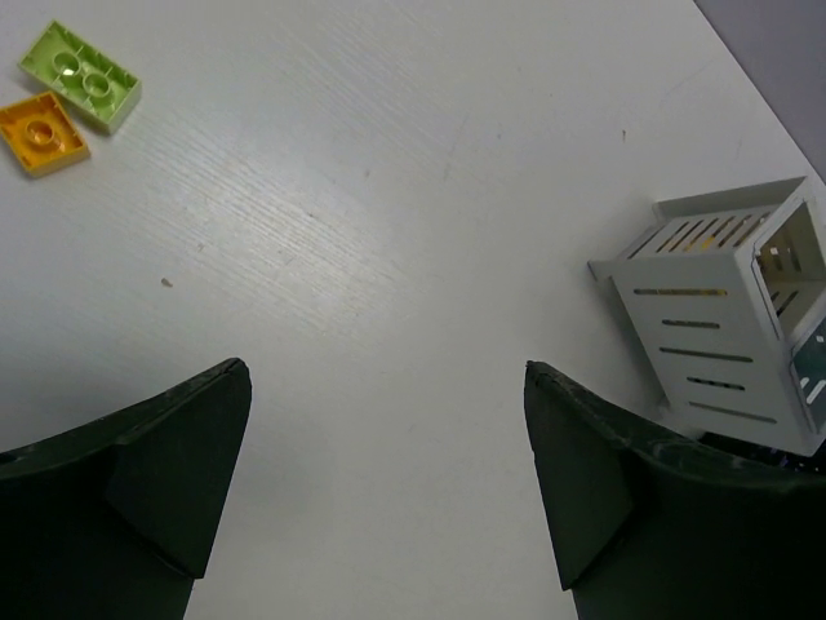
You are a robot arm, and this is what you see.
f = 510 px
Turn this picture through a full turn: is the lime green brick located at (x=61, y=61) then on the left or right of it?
left

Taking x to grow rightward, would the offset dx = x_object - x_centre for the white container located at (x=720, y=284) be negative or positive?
positive

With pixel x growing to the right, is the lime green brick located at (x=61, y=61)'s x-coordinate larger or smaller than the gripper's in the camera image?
smaller

